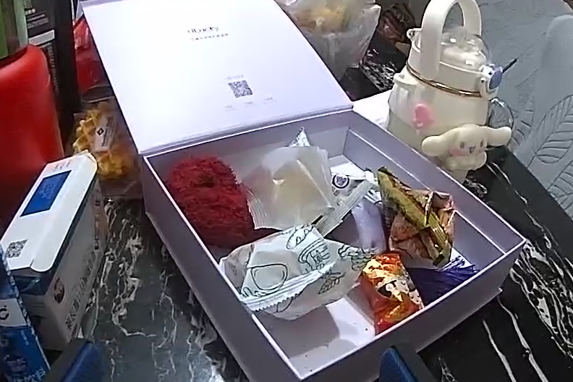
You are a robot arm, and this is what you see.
The segment joining the red scrubber at (x=208, y=192) and the lilac box at (x=208, y=68) has a length of 15 cm.
To grasp the white snack wrapper at (x=288, y=273), the gripper must open about 5 cm.
The distance between the lens and the lilac box at (x=208, y=68) is 40 cm.
In terms of distance to the camera, between the red scrubber at (x=208, y=192) and the white snack wrapper at (x=288, y=273) the larger belongs to the red scrubber.
